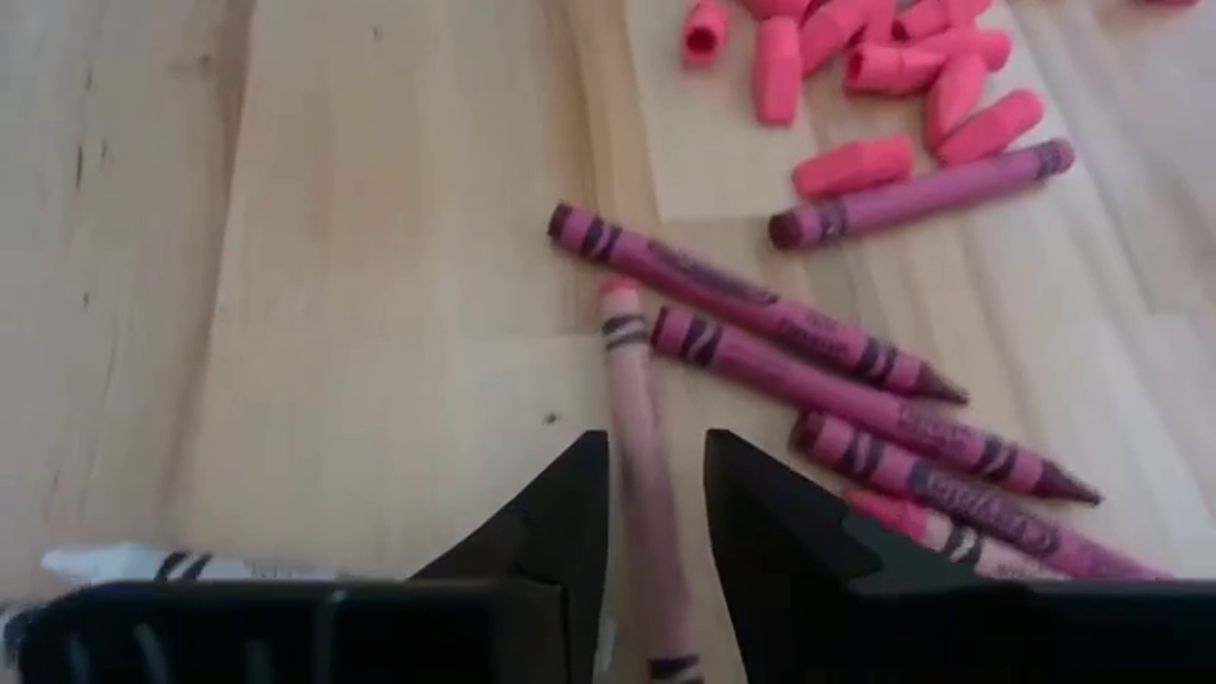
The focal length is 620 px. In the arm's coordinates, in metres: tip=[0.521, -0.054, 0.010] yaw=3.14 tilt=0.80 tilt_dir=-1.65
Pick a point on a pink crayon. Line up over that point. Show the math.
Pink crayon: at (867, 209)
Where the gripper would land: (659, 460)
Error right in the image ≈ 0.047 m
Error up in the image ≈ 0.055 m
Image right, in the arm's axes = (cos(yaw), sin(yaw)) = (cos(3.14), sin(3.14)) = (-1.000, 0.002)
Image up, in the arm's axes = (-sin(yaw), cos(yaw)) = (-0.002, -1.000)
Move = error right × image right + error up × image up = 0.047 × (-1.000, 0.002) + 0.055 × (-0.002, -1.000) = (-0.047, -0.055) m
New position = tip + move = (0.521, -0.054) + (-0.047, -0.055) = (0.474, -0.109) m
Distance to move = √((-0.047)² + (-0.055)²) = 0.072 m
Already lined up (within 0.02 m)? 0.072 ≥ 0.02, so no
